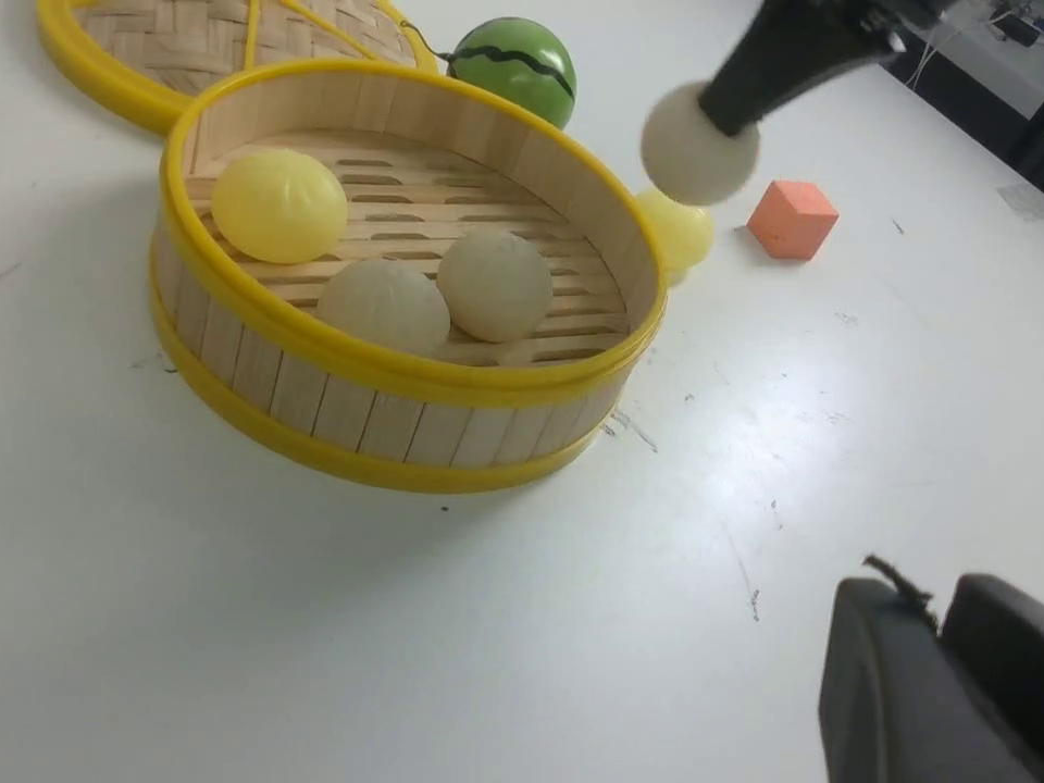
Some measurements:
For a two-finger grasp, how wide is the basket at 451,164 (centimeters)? 19.6
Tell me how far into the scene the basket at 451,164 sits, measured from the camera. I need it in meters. 0.520
